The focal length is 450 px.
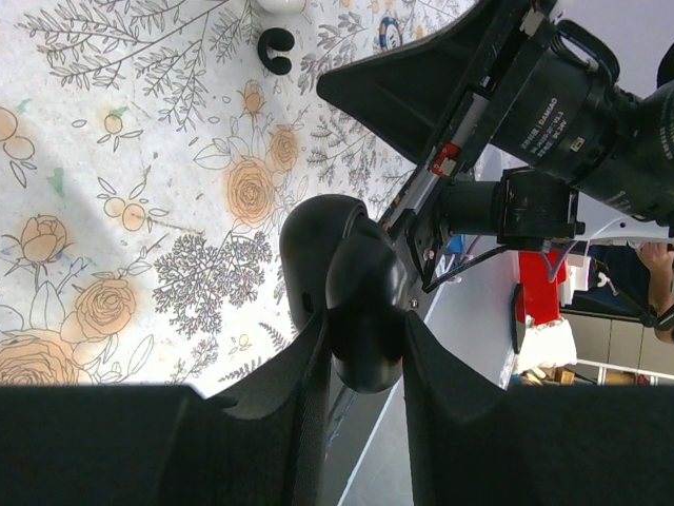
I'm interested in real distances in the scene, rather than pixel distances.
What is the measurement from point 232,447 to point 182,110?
8.74 inches

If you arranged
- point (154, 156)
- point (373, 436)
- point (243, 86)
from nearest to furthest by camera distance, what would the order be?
point (154, 156), point (243, 86), point (373, 436)

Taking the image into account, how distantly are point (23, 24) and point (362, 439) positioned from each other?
37.3 centimetres

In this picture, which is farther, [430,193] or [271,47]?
[430,193]

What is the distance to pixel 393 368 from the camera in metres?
0.138

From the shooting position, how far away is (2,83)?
176 mm

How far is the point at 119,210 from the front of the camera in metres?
0.215

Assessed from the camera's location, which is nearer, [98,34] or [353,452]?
[98,34]

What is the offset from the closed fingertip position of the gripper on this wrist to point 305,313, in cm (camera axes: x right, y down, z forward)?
(-2.1, -0.1, 0.0)

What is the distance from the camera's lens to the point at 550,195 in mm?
437

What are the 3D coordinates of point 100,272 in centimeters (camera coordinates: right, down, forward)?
(-10.4, 0.9, 20.9)

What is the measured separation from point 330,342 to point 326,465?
27.2 centimetres

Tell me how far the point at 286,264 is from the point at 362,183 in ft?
0.842

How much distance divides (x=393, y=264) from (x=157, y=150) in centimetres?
15.5

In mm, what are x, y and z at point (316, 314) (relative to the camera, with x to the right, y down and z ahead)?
(-6, 19, 138)

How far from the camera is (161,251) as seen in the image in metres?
0.234

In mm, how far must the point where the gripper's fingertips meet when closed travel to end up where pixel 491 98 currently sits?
138

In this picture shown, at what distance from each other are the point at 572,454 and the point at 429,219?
46.7 cm

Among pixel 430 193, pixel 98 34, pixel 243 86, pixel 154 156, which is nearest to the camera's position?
pixel 98 34

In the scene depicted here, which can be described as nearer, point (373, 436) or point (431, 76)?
point (431, 76)

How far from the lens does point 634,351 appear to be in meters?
3.599

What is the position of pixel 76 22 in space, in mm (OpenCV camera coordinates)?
(-106, -94, 194)

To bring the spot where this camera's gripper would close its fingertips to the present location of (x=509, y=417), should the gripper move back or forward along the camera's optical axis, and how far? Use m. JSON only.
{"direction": "back", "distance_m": 0.109}

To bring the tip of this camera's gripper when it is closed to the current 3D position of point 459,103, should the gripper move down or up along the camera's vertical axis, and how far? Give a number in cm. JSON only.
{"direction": "up", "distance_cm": 9.7}

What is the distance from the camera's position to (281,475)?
0.205ft

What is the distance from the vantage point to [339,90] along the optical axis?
0.860 ft

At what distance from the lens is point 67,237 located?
7.78 inches
